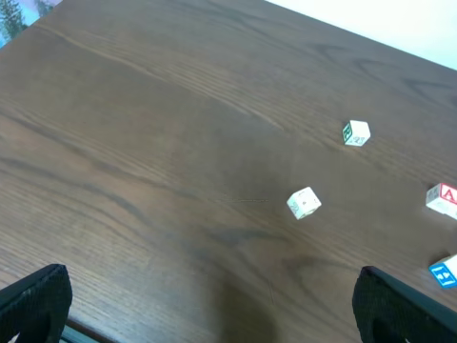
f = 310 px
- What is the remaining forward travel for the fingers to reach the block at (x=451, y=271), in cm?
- Roughly 22.9 centimeters.
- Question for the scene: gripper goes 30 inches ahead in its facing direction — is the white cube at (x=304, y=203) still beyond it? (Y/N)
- N.
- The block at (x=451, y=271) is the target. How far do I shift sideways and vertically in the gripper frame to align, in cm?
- In gripper coordinates, pointing the fingers straight at the block at (x=451, y=271) calls for a shift of 31.3 centimeters to the right and 21.8 centimeters down.
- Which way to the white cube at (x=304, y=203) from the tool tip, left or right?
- Right!
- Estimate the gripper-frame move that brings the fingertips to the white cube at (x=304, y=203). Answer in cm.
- It's 13.0 centimeters to the right, 15.5 centimeters down and 29.3 centimeters forward in the gripper's frame.
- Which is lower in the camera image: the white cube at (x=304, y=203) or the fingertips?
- In the camera image, the fingertips appear lower than the white cube at (x=304, y=203).
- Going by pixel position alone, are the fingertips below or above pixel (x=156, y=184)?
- The fingertips appear below pixel (x=156, y=184) in the image.
